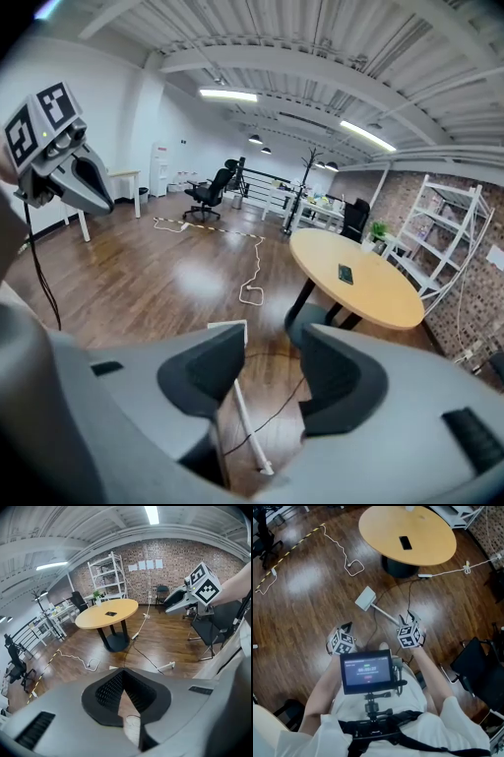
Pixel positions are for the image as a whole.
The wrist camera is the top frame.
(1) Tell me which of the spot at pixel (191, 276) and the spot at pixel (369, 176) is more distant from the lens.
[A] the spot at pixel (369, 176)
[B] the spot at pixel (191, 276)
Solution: [A] the spot at pixel (369, 176)
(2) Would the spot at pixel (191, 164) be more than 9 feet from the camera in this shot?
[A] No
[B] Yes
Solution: [B] Yes
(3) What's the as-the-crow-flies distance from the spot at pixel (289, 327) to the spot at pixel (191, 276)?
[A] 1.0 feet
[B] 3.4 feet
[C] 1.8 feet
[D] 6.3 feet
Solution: [B] 3.4 feet
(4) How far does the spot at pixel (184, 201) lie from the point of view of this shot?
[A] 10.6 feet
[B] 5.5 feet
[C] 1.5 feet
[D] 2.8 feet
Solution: [A] 10.6 feet
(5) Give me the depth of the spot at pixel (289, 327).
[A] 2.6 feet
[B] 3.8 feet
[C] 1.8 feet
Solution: [B] 3.8 feet
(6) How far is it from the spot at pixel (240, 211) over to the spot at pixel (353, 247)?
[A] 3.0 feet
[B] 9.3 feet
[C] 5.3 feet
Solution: [B] 9.3 feet
